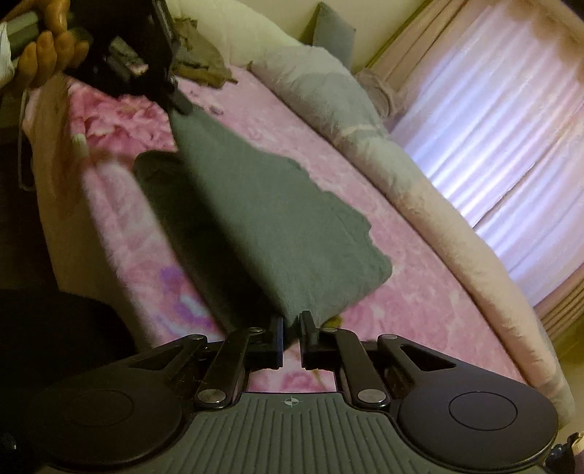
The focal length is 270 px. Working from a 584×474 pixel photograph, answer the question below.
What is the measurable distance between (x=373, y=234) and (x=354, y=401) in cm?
43.6

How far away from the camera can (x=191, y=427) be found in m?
0.045

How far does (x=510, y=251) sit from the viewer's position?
144.8 centimetres

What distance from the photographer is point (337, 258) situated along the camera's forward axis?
27.2 centimetres

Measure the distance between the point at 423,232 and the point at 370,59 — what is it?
1.735 metres

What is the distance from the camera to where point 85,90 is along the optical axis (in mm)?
231

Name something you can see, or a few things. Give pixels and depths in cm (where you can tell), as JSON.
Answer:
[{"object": "pink floral bed", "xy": [402, 292], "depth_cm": 37.2}, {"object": "green garment", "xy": [278, 218]}]

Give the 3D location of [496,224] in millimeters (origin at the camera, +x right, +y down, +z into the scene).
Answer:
(1381, -193, 1481)

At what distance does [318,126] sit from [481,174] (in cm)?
137.1

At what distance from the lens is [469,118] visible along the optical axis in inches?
55.55

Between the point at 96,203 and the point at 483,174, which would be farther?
the point at 483,174

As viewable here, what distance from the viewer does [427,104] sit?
1544 mm

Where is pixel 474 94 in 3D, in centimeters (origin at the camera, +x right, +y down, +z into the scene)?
(123.9, -108.0, 133.1)

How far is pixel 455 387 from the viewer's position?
0.180ft

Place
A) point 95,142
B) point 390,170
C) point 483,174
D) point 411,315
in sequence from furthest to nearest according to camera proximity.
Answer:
point 483,174
point 390,170
point 411,315
point 95,142

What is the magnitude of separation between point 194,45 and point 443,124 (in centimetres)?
164.3

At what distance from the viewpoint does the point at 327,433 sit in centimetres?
4.6

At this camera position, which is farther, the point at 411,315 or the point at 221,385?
the point at 411,315
